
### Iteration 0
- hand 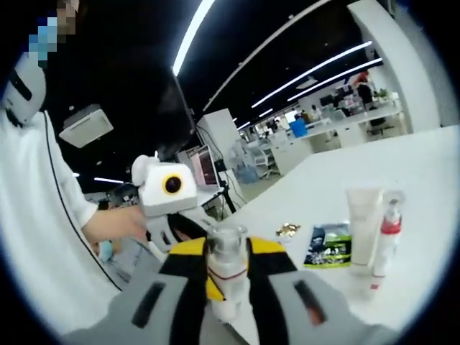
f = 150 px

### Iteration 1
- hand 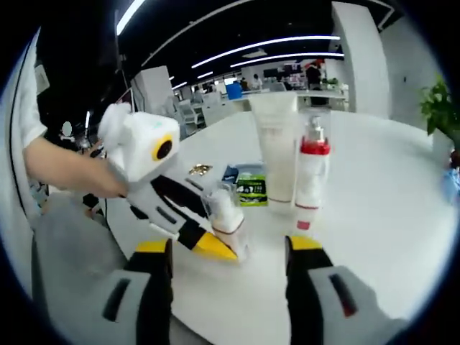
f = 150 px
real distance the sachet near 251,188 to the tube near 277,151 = 0.5 ft.
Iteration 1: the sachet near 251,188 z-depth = 1.0 ft.
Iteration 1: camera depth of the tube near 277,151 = 0.6 ft.
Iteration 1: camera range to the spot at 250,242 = 0.7 ft.
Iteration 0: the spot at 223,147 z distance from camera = 15.3 ft.
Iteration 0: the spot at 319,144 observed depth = 9.6 ft.
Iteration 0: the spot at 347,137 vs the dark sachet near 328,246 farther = The spot at 347,137.
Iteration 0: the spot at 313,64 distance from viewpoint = 10.0 ft.
